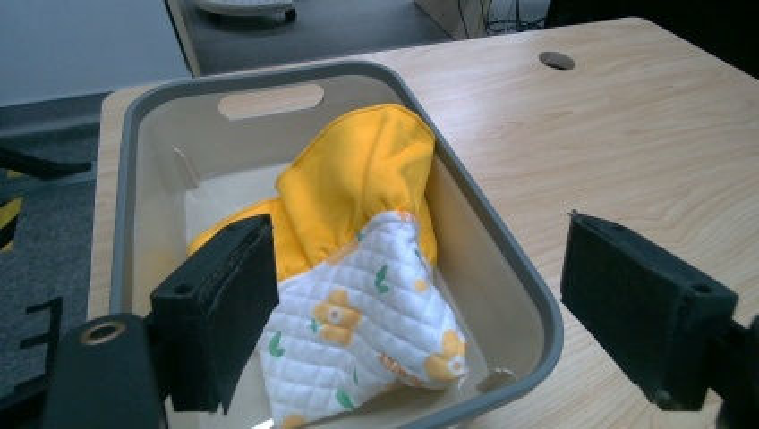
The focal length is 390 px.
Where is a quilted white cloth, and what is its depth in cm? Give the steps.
Location: (362, 333)
Opposite edges: (335, 254), (373, 396)
Apparent size = sqrt((373 - 335)^2 + (396 - 254)^2) = 147 px
Actual size: about 8.0 cm
Depth = focal length * actual size / apparent size = 390 * 8.0 / 147 = 21.2 cm
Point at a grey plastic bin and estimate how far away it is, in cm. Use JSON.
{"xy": [206, 154], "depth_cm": 31.8}
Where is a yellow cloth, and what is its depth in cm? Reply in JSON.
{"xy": [357, 174], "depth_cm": 22.4}
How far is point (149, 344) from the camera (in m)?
0.063
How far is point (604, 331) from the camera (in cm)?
8.4
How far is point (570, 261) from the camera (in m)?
0.095
